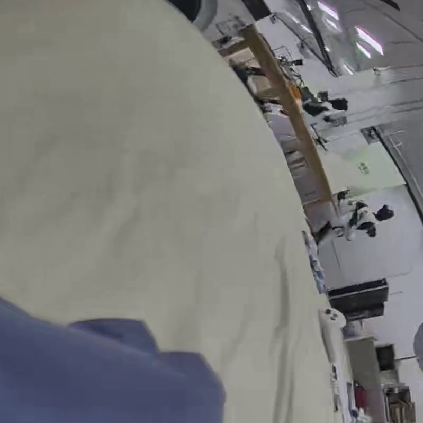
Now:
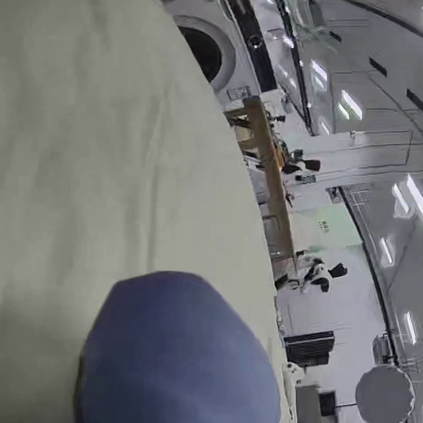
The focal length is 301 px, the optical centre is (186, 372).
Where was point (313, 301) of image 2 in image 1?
[361, 247]
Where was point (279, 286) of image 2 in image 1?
[323, 235]
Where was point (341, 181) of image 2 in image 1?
[374, 121]
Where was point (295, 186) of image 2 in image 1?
[326, 129]
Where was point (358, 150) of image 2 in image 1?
[385, 87]
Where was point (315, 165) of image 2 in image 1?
[343, 105]
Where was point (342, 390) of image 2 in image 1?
[400, 343]
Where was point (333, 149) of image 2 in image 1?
[359, 87]
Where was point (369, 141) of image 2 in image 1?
[395, 76]
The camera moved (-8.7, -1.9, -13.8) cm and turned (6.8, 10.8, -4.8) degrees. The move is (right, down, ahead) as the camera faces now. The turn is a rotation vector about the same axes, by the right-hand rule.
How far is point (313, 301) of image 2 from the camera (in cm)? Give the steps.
Match in image 1: (361, 247)
Lens distortion: too large to triangulate
Depth by eye ≈ 501.9 cm
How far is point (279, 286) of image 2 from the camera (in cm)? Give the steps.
Match in image 1: (323, 235)
Lens distortion: too large to triangulate
Depth by eye ≈ 425.4 cm
